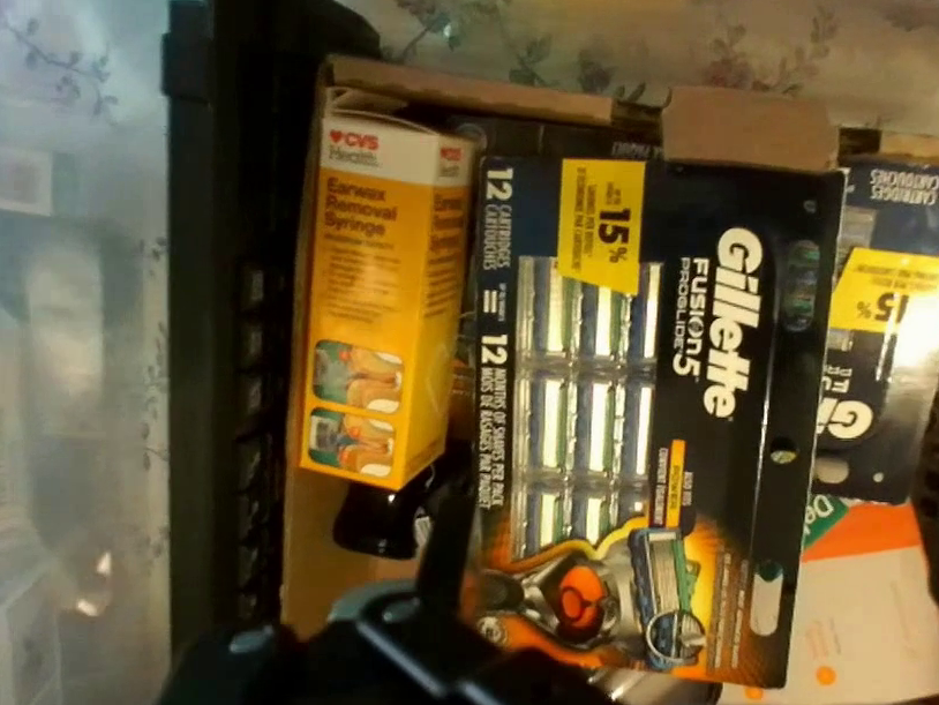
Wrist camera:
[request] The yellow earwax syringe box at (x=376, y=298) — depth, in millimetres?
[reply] Roughly 302mm.
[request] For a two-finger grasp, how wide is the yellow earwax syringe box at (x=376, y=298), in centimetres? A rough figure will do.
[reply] Roughly 6cm.
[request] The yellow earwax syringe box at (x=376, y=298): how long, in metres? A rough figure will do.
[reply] Maybe 0.13m.
